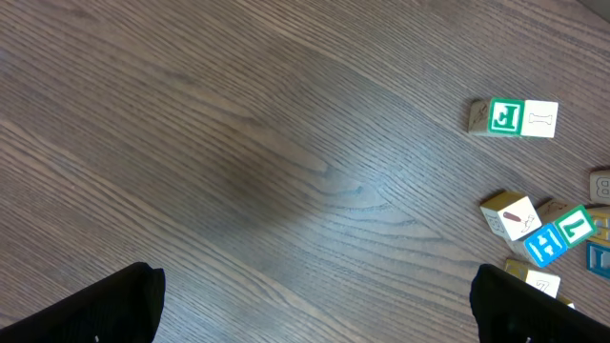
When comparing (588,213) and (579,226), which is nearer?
(579,226)

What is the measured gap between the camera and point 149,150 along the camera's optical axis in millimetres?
292

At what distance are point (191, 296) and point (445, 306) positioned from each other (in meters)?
0.252

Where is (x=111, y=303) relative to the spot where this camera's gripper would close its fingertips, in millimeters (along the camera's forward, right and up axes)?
(-16, -49, 0)

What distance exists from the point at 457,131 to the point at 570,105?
0.377ft

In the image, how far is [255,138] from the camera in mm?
293

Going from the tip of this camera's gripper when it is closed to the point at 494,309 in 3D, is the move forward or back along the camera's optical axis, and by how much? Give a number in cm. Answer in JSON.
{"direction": "back", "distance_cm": 1.7}

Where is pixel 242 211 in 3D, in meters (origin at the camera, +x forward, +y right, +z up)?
(0.297, -0.061, -0.038)

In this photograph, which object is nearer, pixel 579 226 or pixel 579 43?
pixel 579 226

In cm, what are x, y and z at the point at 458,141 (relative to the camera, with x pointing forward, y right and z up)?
(29.7, 14.7, 3.0)

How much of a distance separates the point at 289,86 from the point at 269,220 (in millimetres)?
129

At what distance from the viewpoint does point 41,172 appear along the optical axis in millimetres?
291

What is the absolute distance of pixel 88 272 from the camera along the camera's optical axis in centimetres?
29.7

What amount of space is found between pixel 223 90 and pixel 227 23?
63 millimetres

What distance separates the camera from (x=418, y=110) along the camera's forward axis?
0.295m

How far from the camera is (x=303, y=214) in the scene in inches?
11.75

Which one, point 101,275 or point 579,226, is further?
point 101,275

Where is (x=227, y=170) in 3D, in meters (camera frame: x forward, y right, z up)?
(0.294, -0.075, 0.002)

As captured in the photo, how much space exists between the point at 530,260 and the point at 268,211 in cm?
24.6

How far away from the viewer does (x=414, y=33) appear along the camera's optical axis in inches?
11.46

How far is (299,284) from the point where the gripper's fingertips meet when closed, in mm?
221

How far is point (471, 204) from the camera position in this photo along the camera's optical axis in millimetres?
301

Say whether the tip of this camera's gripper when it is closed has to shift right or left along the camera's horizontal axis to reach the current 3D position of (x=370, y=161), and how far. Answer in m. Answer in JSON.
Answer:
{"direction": "right", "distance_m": 0.062}

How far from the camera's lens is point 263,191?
0.296m

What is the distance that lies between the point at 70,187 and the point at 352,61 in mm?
293
